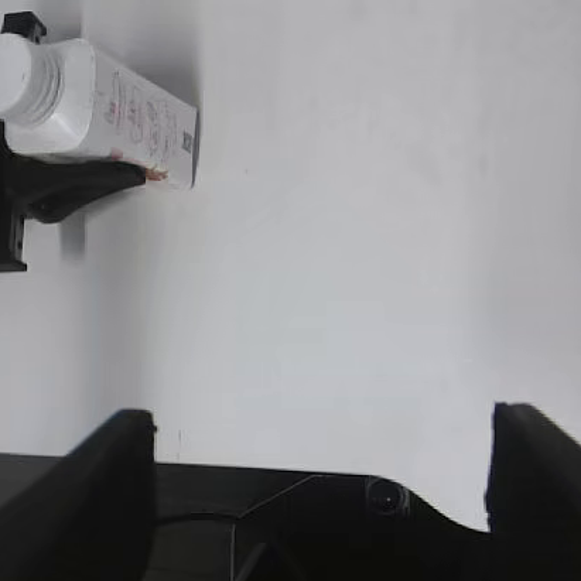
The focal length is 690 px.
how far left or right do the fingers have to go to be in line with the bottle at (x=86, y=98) left by 10.9cm
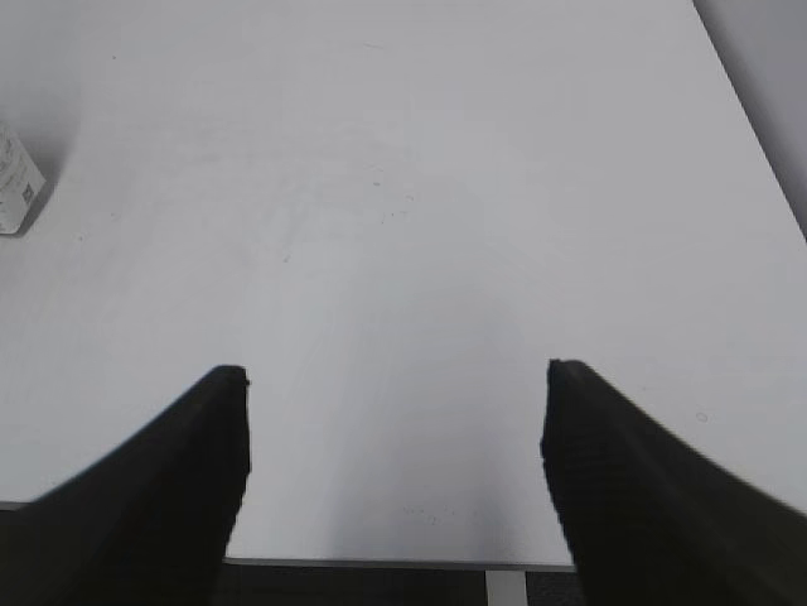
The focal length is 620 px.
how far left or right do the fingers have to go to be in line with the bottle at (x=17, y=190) left by 25.0cm
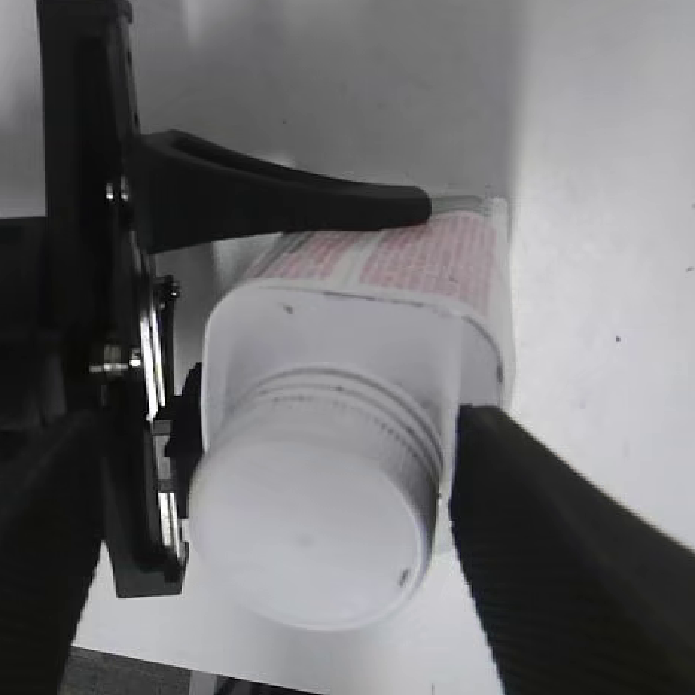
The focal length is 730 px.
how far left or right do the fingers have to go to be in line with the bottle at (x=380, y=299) right by 1.8cm
